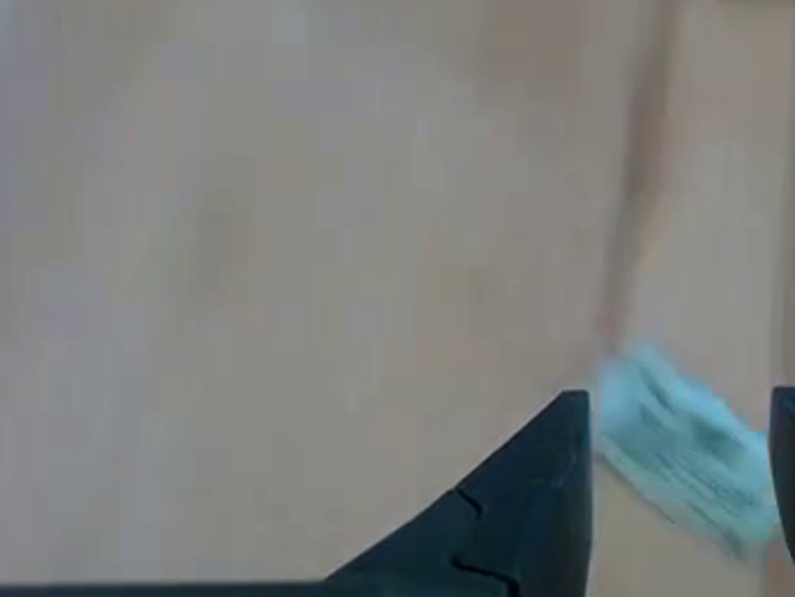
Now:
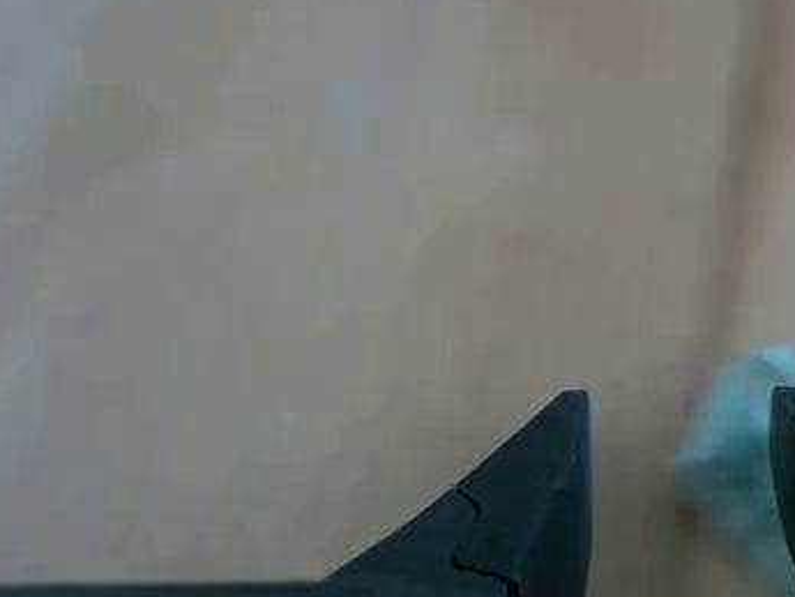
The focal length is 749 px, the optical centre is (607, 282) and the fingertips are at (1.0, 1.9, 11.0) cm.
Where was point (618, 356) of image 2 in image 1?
[538, 361]
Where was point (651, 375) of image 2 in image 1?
[560, 373]
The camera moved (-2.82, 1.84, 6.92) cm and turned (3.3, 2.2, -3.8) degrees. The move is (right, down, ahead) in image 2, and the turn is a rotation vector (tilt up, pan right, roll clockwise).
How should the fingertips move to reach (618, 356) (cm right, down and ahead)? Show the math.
Match in image 1: (538, 361)
Lens distortion: small
With the camera's turn undone = (538, 361) rotated by (-3.3, -2.2, 3.8) degrees = (502, 400)
Shift in x = 502 - 618 = -116 px
Pixels from centre = 502 - 607 = -105 px
Depth = (focal length × move right - pixels from centre × move ahead) / shift = (749 × (-2.82) - (-105) × 6.92) / (-116) = (-2112.18 - (-726.6)) / (-116) = -1385.58 / (-116) = 11.9 cm
Right of the camera = (x - centre x) × depth / focal length = (618 - 607) × 11.9 / 749 = 0.2 cm
Down from the camera = (y - centre y) × depth / focal length = (356 - 282) × 11.9 / 749 = 1.2 cm
Offset = (right, down, depth) - fingertips = (0.2, 1.2, 11.9) - (1.0, 1.9, 11.0) = (-0.8, -0.7, 0.9) cm
Between the fingers? maybe
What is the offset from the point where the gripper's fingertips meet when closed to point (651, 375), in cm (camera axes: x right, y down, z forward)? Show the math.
Match in image 1: (560, 373)
Lens distortion: small
With the camera's turn undone = (560, 373) rotated by (-3.3, -2.2, 3.8) degrees = (523, 413)
Shift in x = 523 - 651 = -128 px
Pixels from centre = 523 - 607 = -84 px
Depth = (focal length × move right - pixels from centre × move ahead) / shift = (749 × (-2.82) - (-84) × 6.92) / (-128) = (-2112.18 - (-581.28)) / (-128) = -1530.9 / (-128) = 12.0 cm
Right of the camera = (x - centre x) × depth / focal length = (651 - 607) × 12.0 / 749 = 0.7 cm
Down from the camera = (y - centre y) × depth / focal length = (375 - 282) × 12.0 / 749 = 1.5 cm
Offset = (right, down, depth) - fingertips = (0.7, 1.5, 12.0) - (1.0, 1.9, 11.0) = (-0.3, -0.4, 1.0) cm
Between the fingers? maybe
